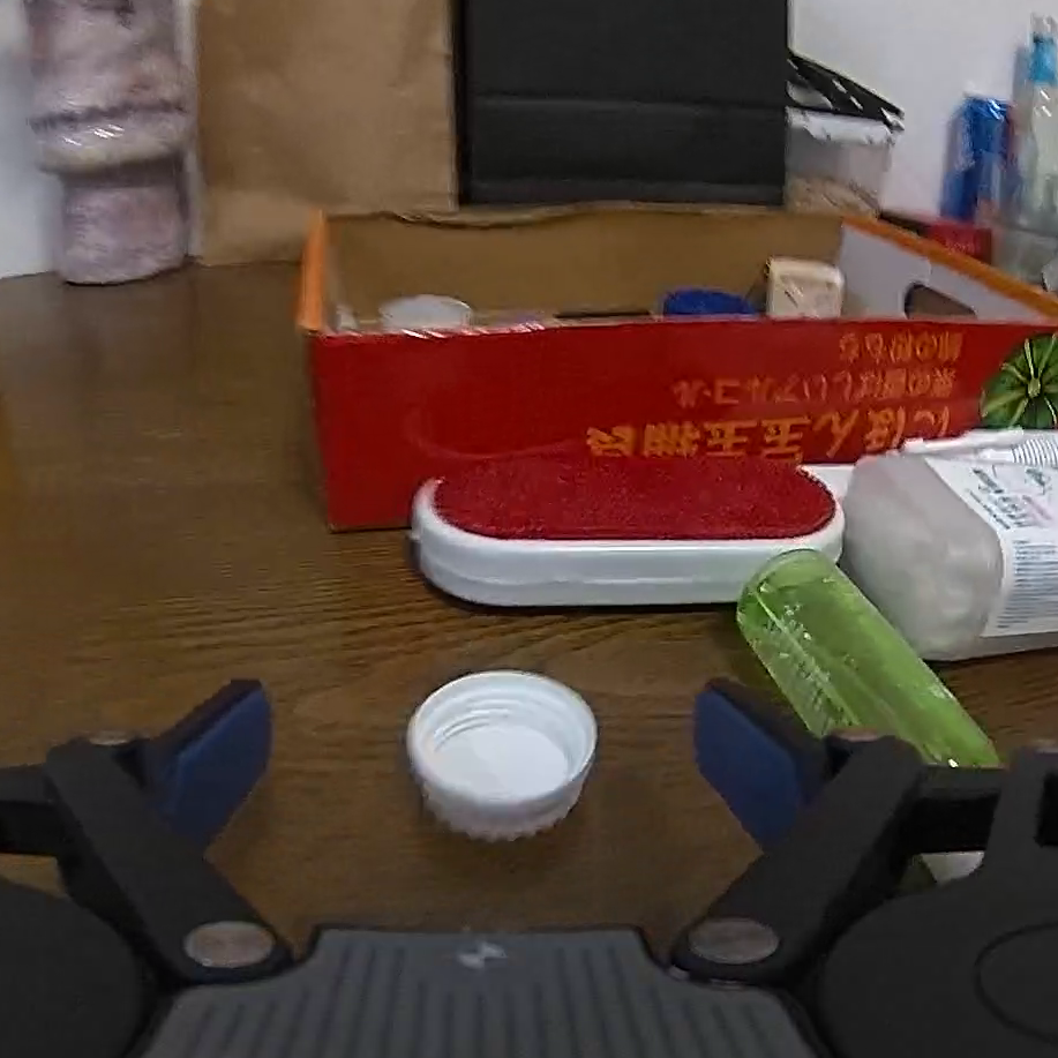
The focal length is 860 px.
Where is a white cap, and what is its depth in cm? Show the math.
Pixel: (502, 756)
Endpoints: (406, 756), (597, 756)
Size in pixels = 597 - 406 = 191 px
True size ≈ 4.1 cm
Depth = focal length * true size / size in pixels = 860 * 4.1 / 191 = 18.5 cm
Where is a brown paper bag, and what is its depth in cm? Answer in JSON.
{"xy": [329, 92], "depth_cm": 61.5}
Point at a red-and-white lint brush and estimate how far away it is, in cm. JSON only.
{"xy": [623, 525], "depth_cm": 24.4}
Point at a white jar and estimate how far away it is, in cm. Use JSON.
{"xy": [987, 548], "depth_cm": 20.0}
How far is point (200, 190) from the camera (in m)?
0.665
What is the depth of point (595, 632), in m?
0.242
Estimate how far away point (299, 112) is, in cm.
62.1
